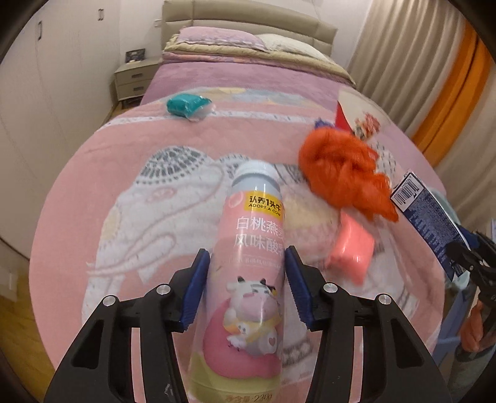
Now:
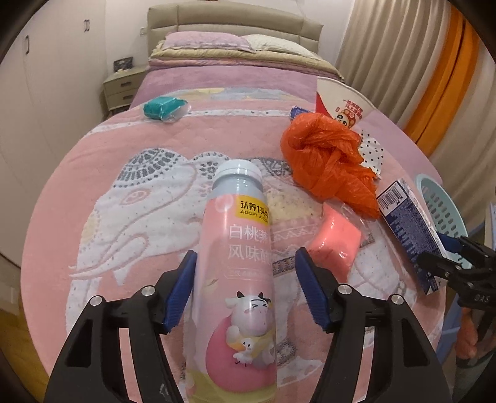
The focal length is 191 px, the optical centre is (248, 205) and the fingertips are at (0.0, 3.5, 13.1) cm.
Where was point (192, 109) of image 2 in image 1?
[216, 109]
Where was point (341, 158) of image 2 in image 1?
[354, 167]
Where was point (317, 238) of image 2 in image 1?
[337, 245]
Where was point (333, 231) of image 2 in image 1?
[350, 239]
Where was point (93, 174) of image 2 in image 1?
[113, 169]
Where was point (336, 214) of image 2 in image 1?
[352, 222]
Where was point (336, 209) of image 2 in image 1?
[352, 216]
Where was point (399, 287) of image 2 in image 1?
[403, 293]
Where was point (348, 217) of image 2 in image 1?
[363, 225]
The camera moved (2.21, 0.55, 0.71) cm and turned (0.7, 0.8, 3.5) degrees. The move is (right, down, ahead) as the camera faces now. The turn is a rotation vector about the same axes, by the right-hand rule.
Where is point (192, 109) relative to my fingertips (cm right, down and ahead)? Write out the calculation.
In image 1: (216, 109)
Lens distortion: too large to triangulate
Depth by eye ≈ 24.4 cm
Right of the camera ≈ -8.2 cm
Down from the camera ≈ -14.0 cm
From the fingertips = (right, down, depth) - fingertips = (-8.2, -14.0, 24.4) - (0.0, 3.5, 13.1) = (-8.2, -17.5, 11.3) cm
Between the fingers? no
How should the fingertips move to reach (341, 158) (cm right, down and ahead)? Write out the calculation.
In image 1: (354, 167)
Lens distortion: too large to triangulate
Depth by eye ≈ 15.9 cm
Right of the camera ≈ 8.7 cm
Down from the camera ≈ -4.4 cm
From the fingertips = (right, down, depth) - fingertips = (8.7, -4.4, 15.9) - (0.0, 3.5, 13.1) = (8.7, -7.9, 2.8) cm
Between the fingers? no
